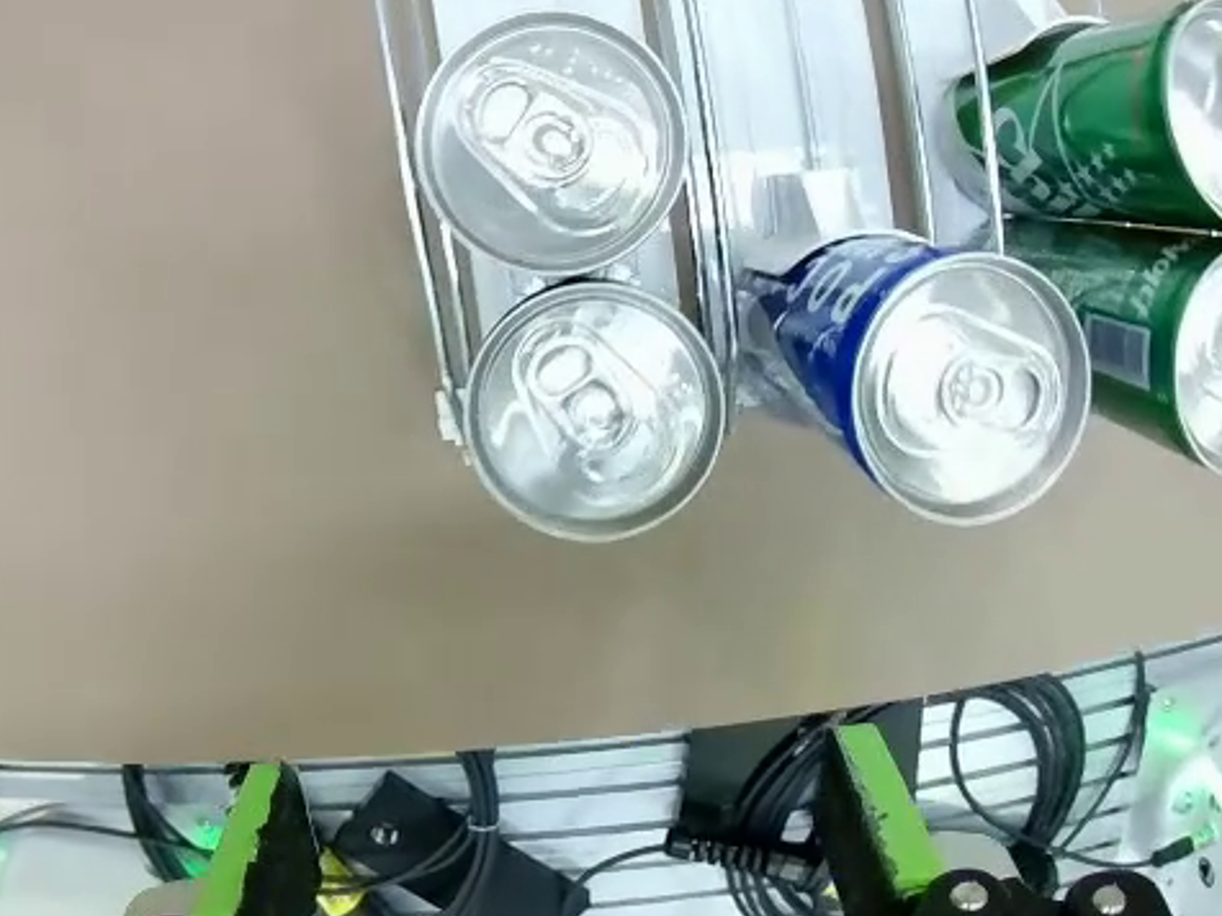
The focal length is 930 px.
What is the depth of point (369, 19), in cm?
27.7
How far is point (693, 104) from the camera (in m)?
0.27
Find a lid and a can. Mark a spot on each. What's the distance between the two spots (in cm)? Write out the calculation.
Lid: pixel (551, 122), depth ≈ 16.7 cm
Can: pixel (940, 361), depth ≈ 15.7 cm
Difference across the image ≈ 8.5 cm
Depth difference = 16.7 - 15.7 = 1.0 cm
Distance = √(difference across the image² + depth difference²) = √(8.5² + 1.0²) = 8.6 cm
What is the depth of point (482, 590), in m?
0.33
